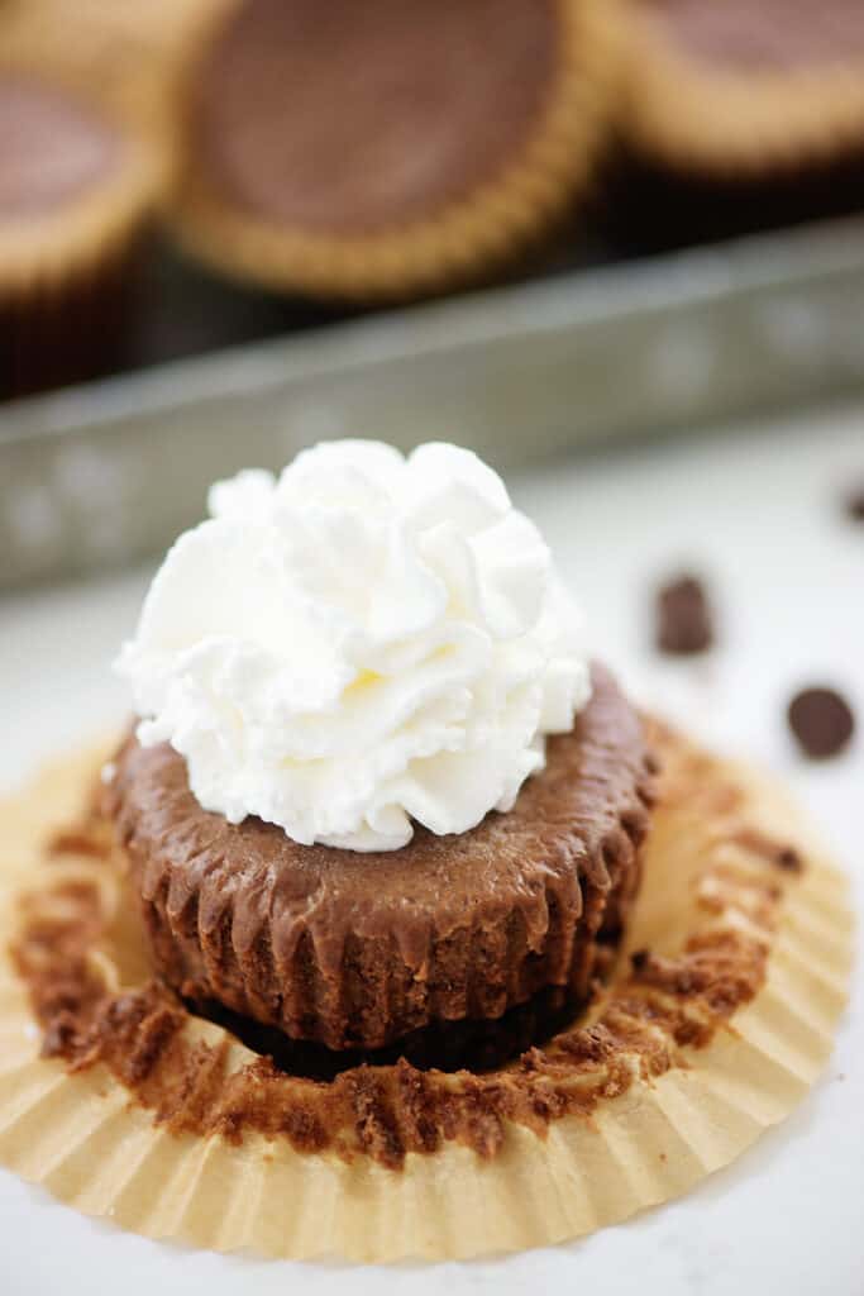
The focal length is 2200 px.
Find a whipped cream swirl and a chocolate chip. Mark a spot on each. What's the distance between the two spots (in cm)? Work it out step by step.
Whipped cream swirl: at (358, 647), depth ≈ 21.1 cm
Chocolate chip: at (683, 616), depth ≈ 30.0 cm
Difference across the image ≈ 4.1 cm
Depth difference = 30.0 - 21.1 = 8.9 cm
Distance = √(difference across the image² + depth difference²) = √(4.1² + 8.9²) = 9.8 cm
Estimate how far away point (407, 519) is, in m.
0.218
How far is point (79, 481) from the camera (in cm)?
31.4
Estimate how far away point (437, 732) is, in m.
0.212
